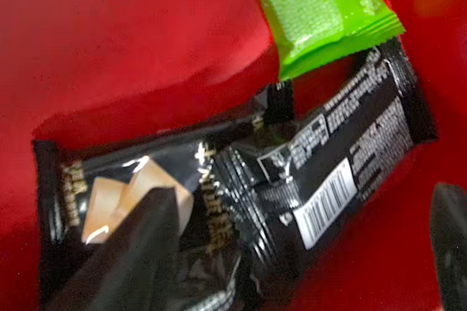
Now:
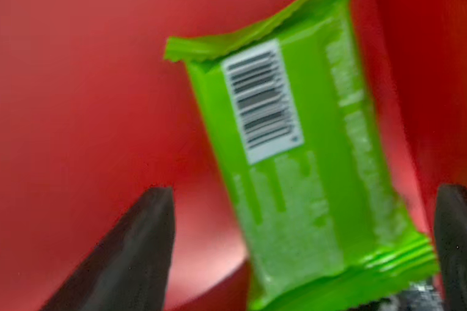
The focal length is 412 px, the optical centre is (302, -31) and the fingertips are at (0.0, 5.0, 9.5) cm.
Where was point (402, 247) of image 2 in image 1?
[380, 18]
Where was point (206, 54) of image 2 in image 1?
out of view
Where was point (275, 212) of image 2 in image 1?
out of view
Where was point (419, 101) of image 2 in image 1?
out of view
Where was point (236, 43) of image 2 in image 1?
out of view
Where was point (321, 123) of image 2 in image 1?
out of view
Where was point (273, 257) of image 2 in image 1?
[296, 22]
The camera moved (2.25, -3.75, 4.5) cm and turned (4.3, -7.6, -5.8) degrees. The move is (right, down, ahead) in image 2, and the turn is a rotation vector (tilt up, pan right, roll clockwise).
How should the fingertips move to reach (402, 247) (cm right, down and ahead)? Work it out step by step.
In image 1: (380, 18)
Lens distortion: small
With the camera's turn undone = (380, 18) rotated by (-4.3, 7.6, 5.8) degrees = (432, 63)
Disparity in y = 63 - 247 = -184 px
Pixels from centre = 63 - (-31) = 94 px
Depth = (focal length * move down - pixels from centre * move ahead) / disparity = (412 * (-3.75) - 94 * 4.5) / (-184) = (-1545 - 423) / (-184) = -1968 / (-184) = 10.7 cm
Right of the camera ≈ 2.6 cm
Down from the camera ≈ 6.8 cm
From the fingertips = (right, down, depth) - fingertips = (2.6, 6.8, 10.7) - (0.0, 5.0, 9.5) = (2.6, 1.8, 1.2) cm
Would closing now pinch that exact spot? no
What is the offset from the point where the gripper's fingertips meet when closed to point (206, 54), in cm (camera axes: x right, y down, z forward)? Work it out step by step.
In image 1: out of view, so can't triangulate
Depth by eye ≈ 10.3 cm
Right of the camera = (x - centre x) * depth / focal length = (206 - 302) * 10.3 / 412 = -2.4 cm
Down from the camera = (y - centre y) * depth / focal length = (54 - (-31)) * 10.3 / 412 = 2.1 cm
From the fingertips = (right, down, depth) - fingertips = (-2.4, 2.1, 10.3) - (0.0, 5.0, 9.5) = (-2.4, -2.9, 0.8) cm
Would closing now pinch that exact spot? no
